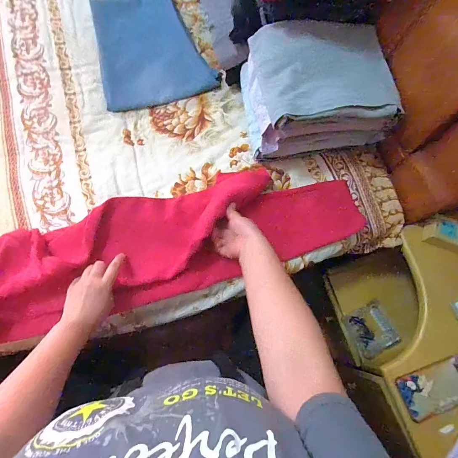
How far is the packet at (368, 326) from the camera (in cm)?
71.0
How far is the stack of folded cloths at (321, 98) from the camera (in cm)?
57.4
